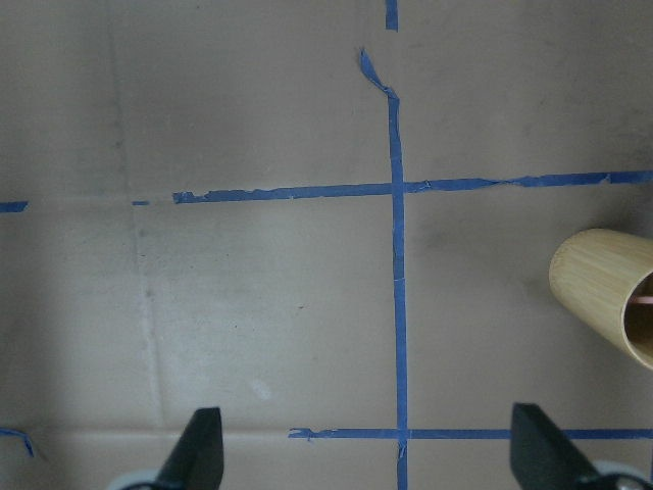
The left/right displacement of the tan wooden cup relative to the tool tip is 181 millimeters right.
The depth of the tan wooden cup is 333 millimeters.
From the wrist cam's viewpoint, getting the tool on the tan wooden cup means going up.
